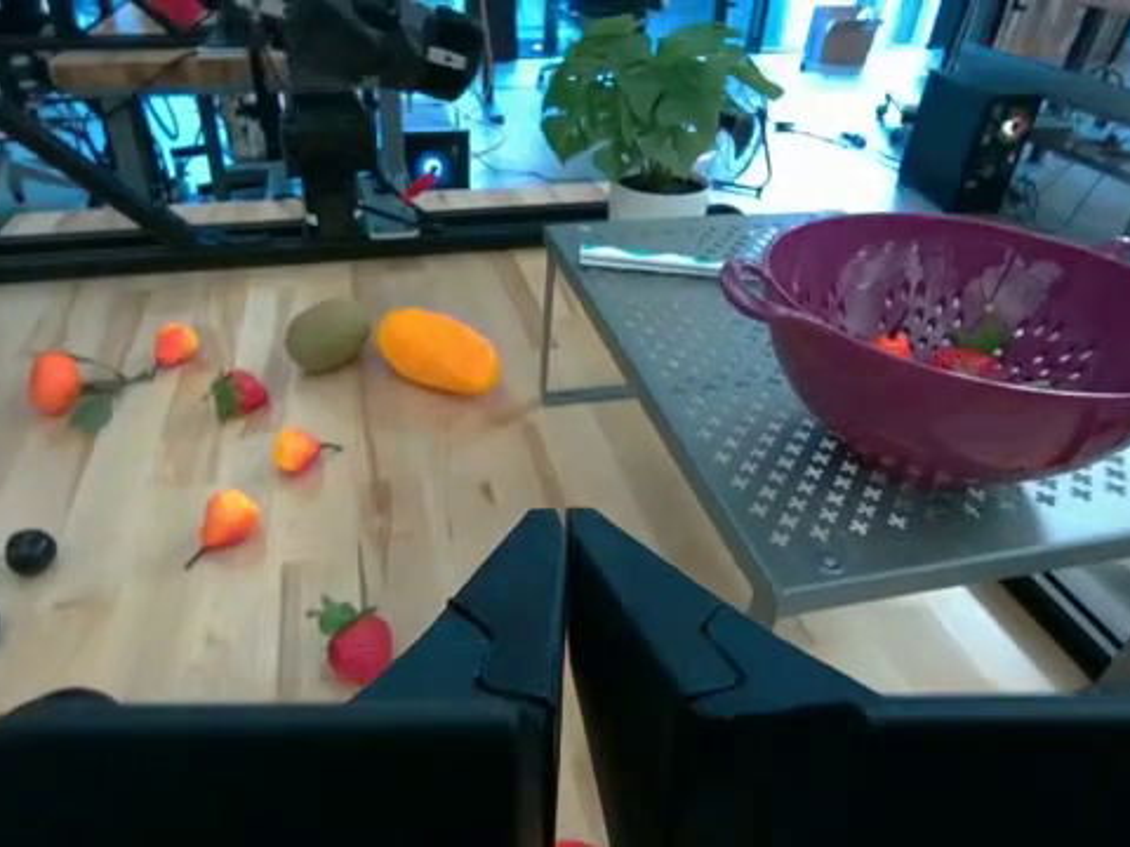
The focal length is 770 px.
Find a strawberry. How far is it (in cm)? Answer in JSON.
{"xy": [359, 650], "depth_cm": 36.9}
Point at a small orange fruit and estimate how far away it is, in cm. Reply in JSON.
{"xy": [55, 368], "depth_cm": 54.1}
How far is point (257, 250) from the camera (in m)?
0.76
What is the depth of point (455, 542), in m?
0.46
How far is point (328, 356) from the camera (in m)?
0.59
